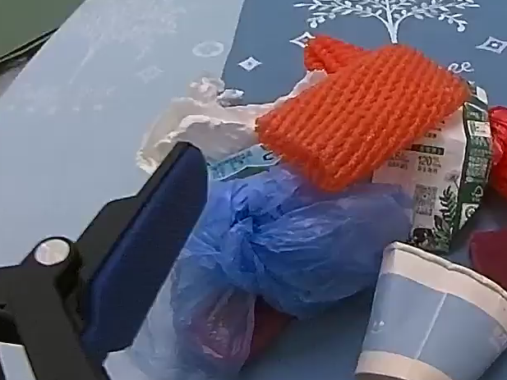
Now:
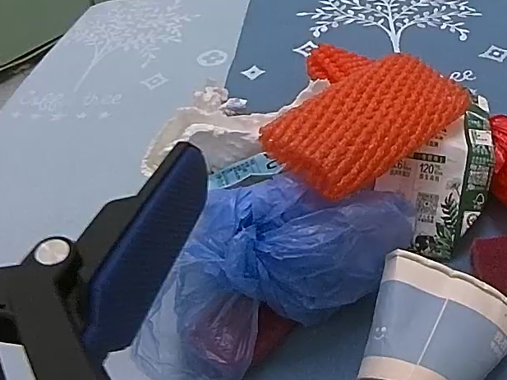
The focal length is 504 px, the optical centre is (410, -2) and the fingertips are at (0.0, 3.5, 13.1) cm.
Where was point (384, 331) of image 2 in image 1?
[382, 326]
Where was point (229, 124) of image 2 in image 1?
[225, 115]
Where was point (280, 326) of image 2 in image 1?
[276, 320]
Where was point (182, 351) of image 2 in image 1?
[177, 346]
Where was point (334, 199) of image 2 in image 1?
[331, 191]
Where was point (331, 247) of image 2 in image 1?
[328, 240]
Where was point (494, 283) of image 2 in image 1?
[492, 276]
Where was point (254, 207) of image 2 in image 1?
[250, 199]
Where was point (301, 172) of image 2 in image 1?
[298, 164]
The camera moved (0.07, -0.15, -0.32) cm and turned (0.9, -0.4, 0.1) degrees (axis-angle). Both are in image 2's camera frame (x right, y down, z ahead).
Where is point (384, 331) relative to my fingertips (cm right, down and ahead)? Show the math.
Same point in image 1: (382, 326)
Lens distortion: too large to triangulate
Depth by eye ≈ 20.1 cm
Right of the camera ≈ -1.2 cm
Down from the camera ≈ 15.8 cm
From the fingertips = (right, down, depth) - fingertips = (-1.2, 15.8, 20.1) - (0.0, 3.5, 13.1) = (-1.2, 12.3, 7.0) cm
Is that point where the fingertips would close? no
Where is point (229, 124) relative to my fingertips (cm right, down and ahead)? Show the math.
Same point in image 1: (225, 115)
Lens distortion: too large to triangulate
Depth by eye ≈ 29.9 cm
Right of the camera ≈ -11.5 cm
Down from the camera ≈ 8.0 cm
From the fingertips = (right, down, depth) - fingertips = (-11.5, 8.0, 29.9) - (0.0, 3.5, 13.1) = (-11.5, 4.5, 16.8) cm
Is that point where the fingertips would close? no
